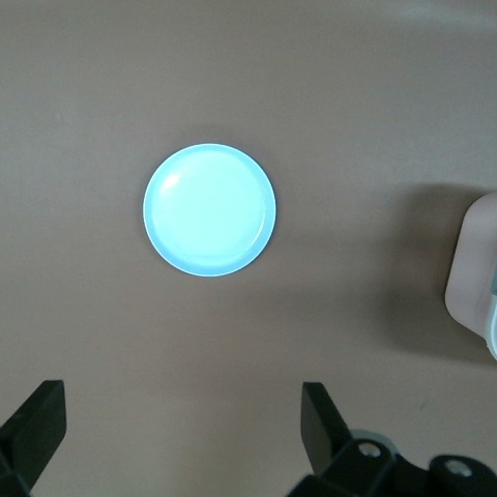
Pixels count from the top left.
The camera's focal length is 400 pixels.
Compared with the fingertips, the light blue plate at pixel (210, 202) sits off to the side by 1.3 centimetres to the right.
The remaining forward travel before the fingers are even with the light blue plate at pixel (210, 202) is 42.2 centimetres.
